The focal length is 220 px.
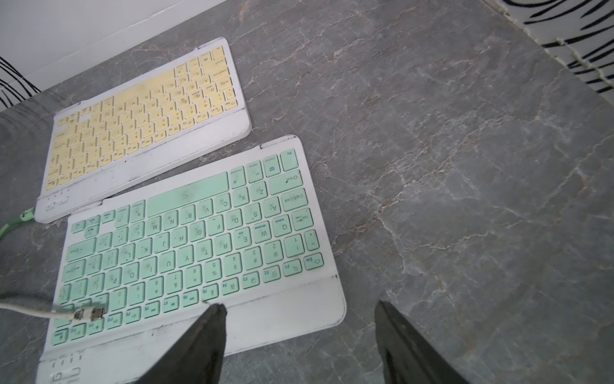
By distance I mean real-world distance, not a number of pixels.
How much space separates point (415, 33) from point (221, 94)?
0.695 ft

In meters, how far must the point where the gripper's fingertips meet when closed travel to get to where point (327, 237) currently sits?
0.07

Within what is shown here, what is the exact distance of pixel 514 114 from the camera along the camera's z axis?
0.564 feet

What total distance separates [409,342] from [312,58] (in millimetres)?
244

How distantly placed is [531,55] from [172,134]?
0.34 metres

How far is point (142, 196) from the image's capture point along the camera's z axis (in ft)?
0.68

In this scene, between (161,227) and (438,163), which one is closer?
(438,163)

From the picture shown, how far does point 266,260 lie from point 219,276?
0.04m

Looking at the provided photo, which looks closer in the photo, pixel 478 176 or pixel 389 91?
pixel 478 176

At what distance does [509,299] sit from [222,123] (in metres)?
0.26

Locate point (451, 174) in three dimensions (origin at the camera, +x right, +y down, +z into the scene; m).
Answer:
(0.116, -0.012, 0.165)

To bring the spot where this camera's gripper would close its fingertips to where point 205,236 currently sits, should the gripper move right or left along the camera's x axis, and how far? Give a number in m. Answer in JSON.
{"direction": "left", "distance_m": 0.081}

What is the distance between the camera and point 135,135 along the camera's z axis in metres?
0.24

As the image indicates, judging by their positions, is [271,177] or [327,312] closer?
[327,312]

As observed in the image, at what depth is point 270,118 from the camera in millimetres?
216

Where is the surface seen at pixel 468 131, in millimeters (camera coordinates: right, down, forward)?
(137, -46, 174)

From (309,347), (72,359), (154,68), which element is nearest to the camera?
(309,347)

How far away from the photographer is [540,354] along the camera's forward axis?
122mm

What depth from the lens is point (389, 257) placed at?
153 millimetres

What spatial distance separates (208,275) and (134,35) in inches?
14.97

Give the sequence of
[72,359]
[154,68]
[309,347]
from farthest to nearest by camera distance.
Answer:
[154,68] → [72,359] → [309,347]

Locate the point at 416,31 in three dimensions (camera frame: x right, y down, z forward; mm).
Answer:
(120, -154, 220)

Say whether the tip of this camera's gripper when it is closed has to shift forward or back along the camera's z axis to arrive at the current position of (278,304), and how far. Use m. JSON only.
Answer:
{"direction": "forward", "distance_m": 0.059}

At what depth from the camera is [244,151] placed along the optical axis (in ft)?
0.69

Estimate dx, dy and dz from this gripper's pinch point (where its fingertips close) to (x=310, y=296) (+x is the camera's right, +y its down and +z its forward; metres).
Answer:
(0.006, 0.019, 0.057)

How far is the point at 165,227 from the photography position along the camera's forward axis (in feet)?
0.63

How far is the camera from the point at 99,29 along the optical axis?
0.32m
